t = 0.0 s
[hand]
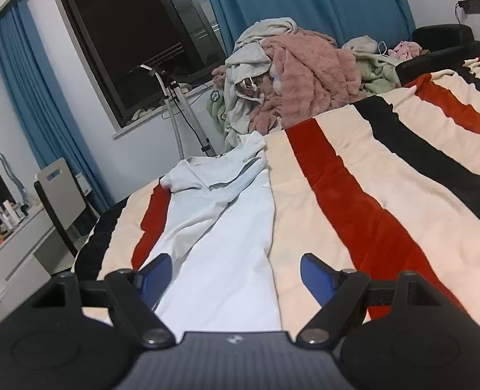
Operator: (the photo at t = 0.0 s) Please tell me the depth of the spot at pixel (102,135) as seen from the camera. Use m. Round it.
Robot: 1.8 m
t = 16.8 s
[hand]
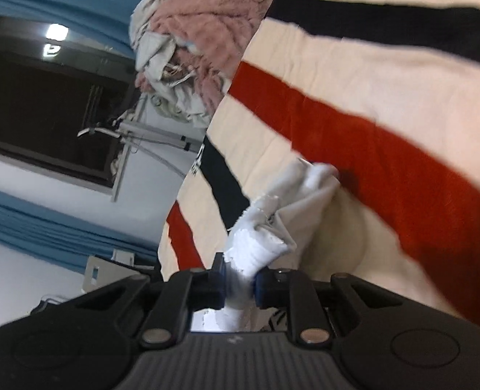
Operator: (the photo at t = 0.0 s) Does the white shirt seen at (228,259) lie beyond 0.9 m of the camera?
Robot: No
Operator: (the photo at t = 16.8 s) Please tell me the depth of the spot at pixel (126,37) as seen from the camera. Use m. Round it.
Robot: 1.3 m
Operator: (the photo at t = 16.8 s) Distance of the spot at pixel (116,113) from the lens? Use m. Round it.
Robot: 1.7 m
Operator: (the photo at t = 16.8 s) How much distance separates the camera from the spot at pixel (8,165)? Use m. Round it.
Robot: 1.5 m
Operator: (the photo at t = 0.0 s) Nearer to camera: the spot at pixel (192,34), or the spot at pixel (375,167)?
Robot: The spot at pixel (375,167)
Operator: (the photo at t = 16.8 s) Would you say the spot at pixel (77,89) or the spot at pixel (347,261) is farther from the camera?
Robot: The spot at pixel (77,89)
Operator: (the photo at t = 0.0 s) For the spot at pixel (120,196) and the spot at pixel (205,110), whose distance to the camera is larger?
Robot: The spot at pixel (120,196)
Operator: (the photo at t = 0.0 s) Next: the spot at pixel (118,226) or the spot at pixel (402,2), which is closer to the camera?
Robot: The spot at pixel (118,226)
